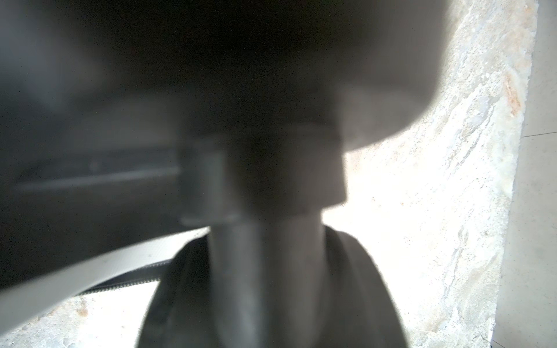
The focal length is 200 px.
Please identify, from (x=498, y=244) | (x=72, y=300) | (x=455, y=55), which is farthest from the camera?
(x=498, y=244)

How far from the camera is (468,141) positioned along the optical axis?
0.886 ft

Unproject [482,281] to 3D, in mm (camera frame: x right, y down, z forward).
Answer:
(314, 127, 284)

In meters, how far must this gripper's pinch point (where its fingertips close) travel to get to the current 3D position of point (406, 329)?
0.296

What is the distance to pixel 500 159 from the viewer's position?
27.8 cm

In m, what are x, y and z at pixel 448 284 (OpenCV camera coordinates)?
(0.257, 0.129, 0.277)

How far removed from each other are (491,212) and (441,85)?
0.184 m

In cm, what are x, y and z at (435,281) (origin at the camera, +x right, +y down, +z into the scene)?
(23.6, 12.4, 27.5)

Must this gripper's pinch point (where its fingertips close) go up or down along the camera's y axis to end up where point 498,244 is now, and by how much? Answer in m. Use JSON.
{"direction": "down", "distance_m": 0.026}

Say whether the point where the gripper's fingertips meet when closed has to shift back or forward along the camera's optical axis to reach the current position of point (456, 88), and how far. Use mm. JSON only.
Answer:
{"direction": "forward", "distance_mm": 169}

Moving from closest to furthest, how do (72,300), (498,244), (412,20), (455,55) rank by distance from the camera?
(412,20) → (72,300) → (455,55) → (498,244)

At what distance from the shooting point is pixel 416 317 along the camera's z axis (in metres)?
0.274

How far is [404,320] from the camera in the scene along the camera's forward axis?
27.1 centimetres

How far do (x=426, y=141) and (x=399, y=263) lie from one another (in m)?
0.159

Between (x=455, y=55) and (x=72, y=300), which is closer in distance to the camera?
(x=72, y=300)

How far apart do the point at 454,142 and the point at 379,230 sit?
15.6cm

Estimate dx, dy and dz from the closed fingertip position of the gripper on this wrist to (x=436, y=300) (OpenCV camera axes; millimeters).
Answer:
(241, 98, 182)

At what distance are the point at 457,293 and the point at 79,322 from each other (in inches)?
19.39

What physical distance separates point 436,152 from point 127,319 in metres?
0.438

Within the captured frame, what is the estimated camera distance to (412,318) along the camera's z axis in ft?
0.896

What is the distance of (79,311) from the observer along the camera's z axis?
220 mm

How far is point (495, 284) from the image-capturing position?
0.287 metres

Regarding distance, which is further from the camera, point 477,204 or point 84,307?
point 477,204

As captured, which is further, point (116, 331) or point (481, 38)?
point (481, 38)

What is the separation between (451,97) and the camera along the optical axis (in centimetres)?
26.3

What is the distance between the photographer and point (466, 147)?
0.270 metres

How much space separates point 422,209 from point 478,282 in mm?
139
